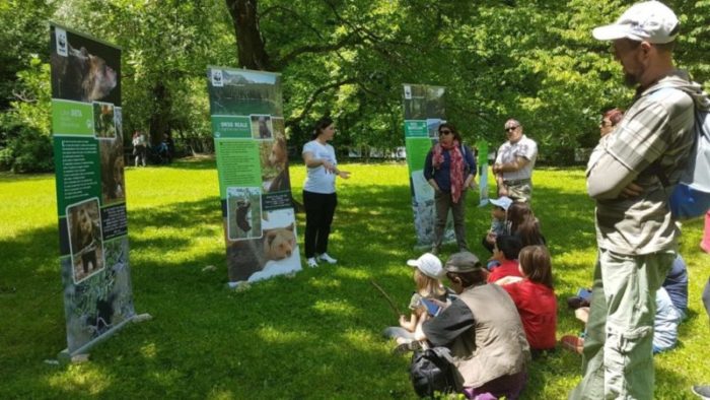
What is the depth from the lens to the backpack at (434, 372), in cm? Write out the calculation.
Edge pixels: (434, 347), (434, 396)
True size parallel to the image plane ≈ 30.5 cm
Size in the image = 396 - 347 = 49 px
Focal length ≈ 540 px
Depth = focal length · true size / size in the image = 540 · 30.5 / 49 = 336.1 cm
